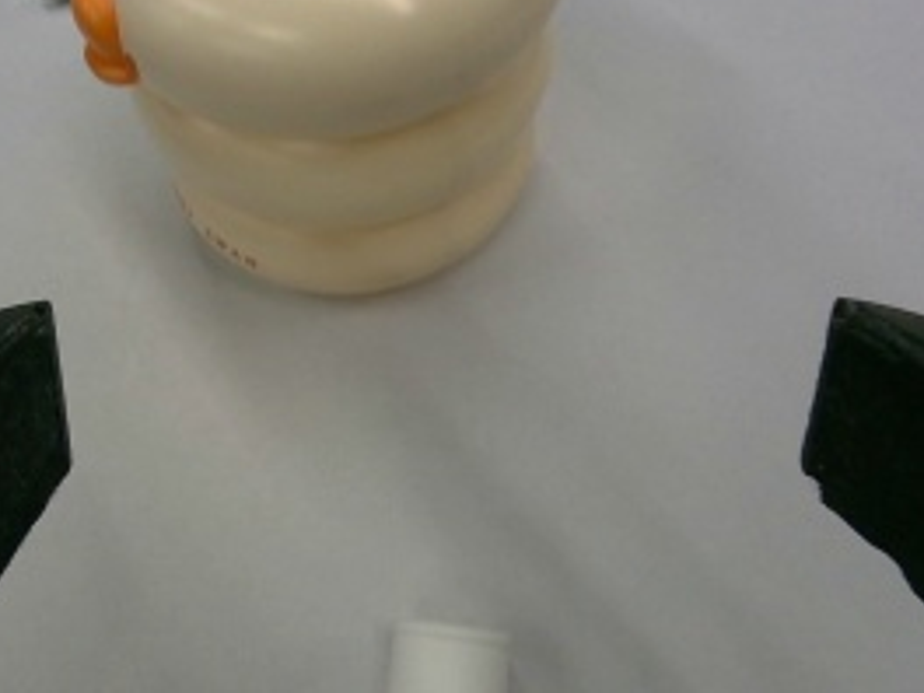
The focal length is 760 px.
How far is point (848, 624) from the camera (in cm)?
16.5
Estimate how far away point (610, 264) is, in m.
0.21
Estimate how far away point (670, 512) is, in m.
0.18
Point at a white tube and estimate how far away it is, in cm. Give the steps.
Pixel: (453, 652)
Edge pixels: (390, 656), (509, 656)
Size in the image = 509 − 390 = 119 px
Actual size ≈ 2.6 cm
Distance = focal length × actual size / size in the image = 760 × 2.6 / 119 = 16.6 cm
